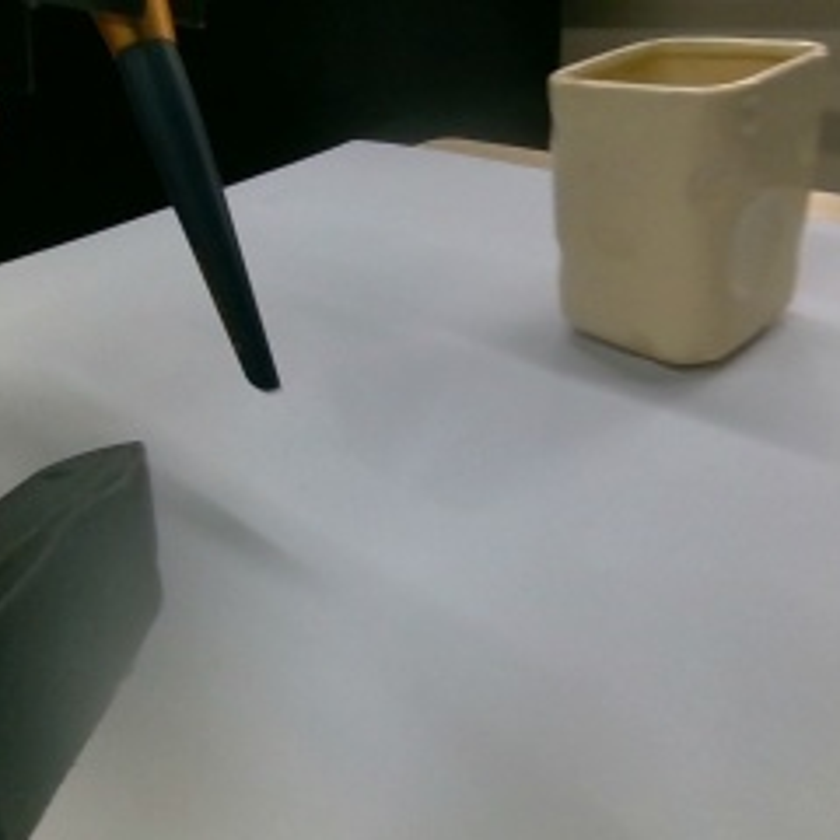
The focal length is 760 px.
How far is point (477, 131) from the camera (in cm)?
128.1
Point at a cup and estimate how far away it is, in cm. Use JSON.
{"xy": [680, 113], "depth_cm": 24.7}
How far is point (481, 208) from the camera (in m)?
0.49
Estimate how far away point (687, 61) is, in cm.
31.5
